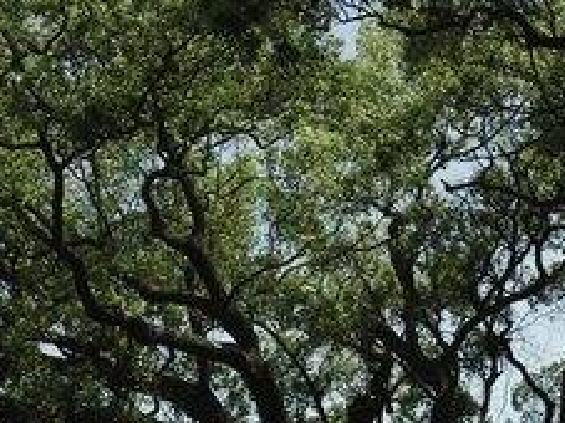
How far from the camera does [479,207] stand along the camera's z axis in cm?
1969

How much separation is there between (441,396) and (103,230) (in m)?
5.38

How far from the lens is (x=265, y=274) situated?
21281mm

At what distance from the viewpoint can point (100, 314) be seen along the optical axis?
731 inches

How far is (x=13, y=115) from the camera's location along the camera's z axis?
17.6 meters

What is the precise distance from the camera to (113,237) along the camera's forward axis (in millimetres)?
19196

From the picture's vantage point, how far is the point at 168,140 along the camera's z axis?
1785 cm

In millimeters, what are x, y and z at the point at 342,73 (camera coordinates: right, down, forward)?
(737, -1686, 19410)

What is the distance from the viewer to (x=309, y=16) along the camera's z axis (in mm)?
13239

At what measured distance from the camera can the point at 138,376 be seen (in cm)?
2048

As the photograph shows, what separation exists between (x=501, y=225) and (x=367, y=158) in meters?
1.93

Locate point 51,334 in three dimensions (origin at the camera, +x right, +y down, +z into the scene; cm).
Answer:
(-280, 151, 1970)

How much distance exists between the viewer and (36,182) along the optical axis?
18528mm

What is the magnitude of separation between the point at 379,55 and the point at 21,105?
674 cm

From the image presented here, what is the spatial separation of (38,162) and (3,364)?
2622 millimetres

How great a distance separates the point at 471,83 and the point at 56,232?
5.21 metres

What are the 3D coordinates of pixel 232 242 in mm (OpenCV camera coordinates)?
(-651, 419, 21285)

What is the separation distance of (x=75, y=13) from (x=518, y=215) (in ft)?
18.9
